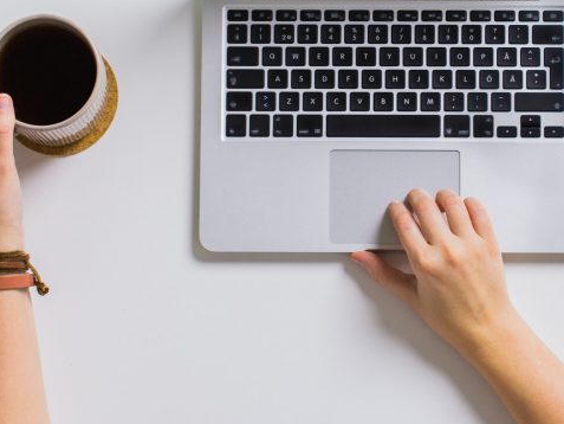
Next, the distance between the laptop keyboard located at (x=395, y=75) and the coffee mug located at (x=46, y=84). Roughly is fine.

27 centimetres

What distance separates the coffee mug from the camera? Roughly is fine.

101 centimetres

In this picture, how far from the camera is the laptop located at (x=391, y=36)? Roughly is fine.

104 centimetres

